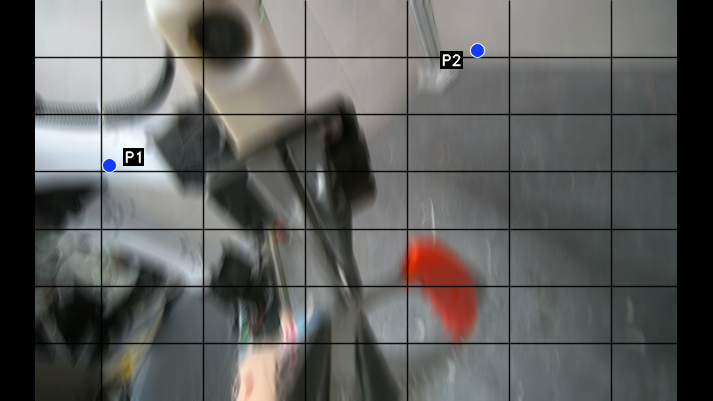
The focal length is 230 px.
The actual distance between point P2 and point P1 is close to 781 millimeters.
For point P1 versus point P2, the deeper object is point P2.
